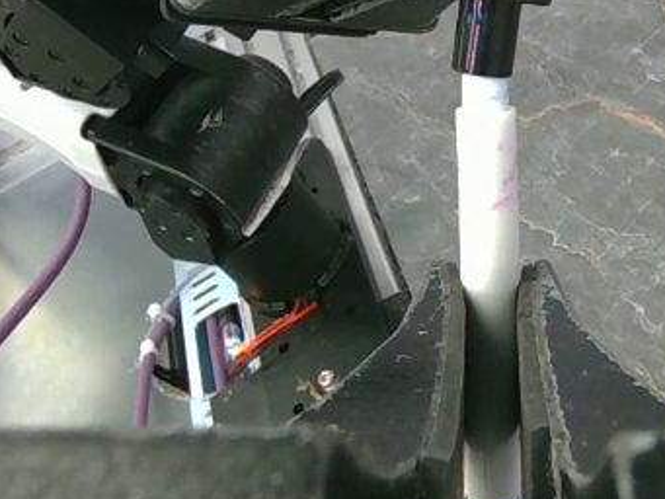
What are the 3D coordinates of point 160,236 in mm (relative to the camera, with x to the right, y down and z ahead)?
(-77, -7, 420)

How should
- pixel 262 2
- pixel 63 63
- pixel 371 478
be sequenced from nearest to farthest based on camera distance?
pixel 371 478, pixel 262 2, pixel 63 63

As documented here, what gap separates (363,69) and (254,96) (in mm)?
203

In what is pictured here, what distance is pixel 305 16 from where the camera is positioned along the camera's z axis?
0.179m

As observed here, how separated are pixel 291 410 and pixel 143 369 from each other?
0.109m

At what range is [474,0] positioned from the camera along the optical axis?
0.112 m

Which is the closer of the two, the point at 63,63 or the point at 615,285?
the point at 63,63

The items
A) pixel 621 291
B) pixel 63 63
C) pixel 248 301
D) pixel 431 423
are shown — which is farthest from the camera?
pixel 248 301

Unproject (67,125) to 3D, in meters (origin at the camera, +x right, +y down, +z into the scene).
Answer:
(-0.112, -0.055, 0.394)

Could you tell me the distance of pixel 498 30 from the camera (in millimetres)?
114

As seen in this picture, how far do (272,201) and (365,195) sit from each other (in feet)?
0.360

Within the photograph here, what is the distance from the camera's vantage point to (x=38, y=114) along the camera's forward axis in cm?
40.0

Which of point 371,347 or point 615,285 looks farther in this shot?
point 371,347

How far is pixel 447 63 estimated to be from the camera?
54.6cm

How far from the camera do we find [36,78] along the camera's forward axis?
13.10 inches

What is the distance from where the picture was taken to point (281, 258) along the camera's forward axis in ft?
1.446

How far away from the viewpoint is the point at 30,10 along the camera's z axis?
29.4 cm

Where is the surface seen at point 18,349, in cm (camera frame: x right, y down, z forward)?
(-19.1, 6.1, 58.5)

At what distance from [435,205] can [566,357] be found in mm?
383

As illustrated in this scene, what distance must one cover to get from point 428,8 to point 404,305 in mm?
291

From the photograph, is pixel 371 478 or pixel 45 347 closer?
pixel 371 478

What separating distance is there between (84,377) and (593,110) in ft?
1.096

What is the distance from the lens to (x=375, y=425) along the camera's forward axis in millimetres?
80
